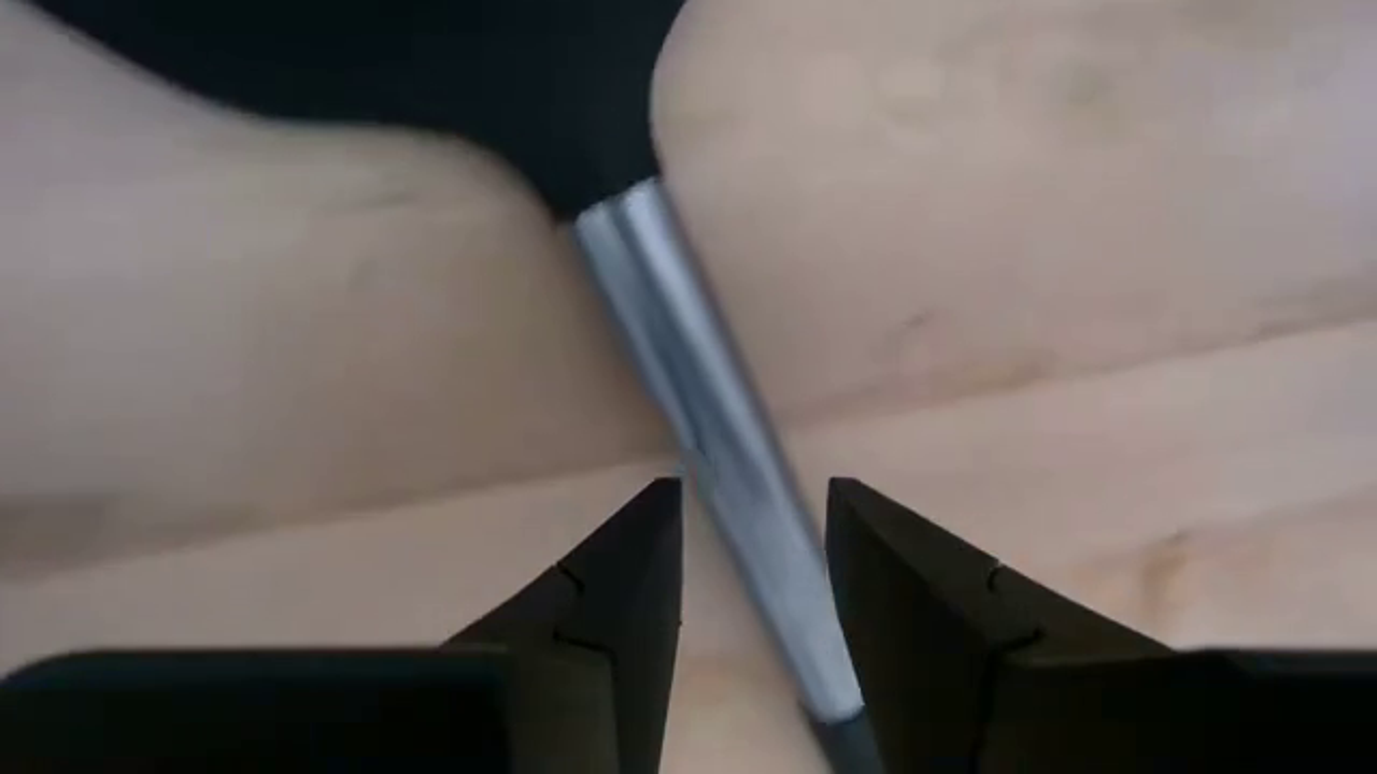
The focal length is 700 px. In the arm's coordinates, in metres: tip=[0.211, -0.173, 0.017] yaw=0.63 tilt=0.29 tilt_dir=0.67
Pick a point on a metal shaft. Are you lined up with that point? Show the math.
Metal shaft: pixel (700, 431)
Going straight down, the gripper lands at: (727, 475)
Error right in the image ≈ -0.005 m
Error up in the image ≈ 0.009 m
Image right, in the arm's axes = (cos(yaw), sin(yaw)) = (cos(0.63), sin(0.63)) = (0.808, 0.589)
Image up, in the arm's axes = (-sin(yaw), cos(yaw)) = (-0.589, 0.808)
Move = error right × image right + error up × image up = -0.005 × (0.808, 0.589) + 0.009 × (-0.589, 0.808) = (-0.009, 0.004) m
Target = tip + move = (0.211, -0.173) + (-0.009, 0.004) = (0.202, -0.169) m
Distance to move = √((-0.009)² + 0.004²) = 0.010 m
Lined up (within 0.02 m)? 0.010 < 0.02, so yes
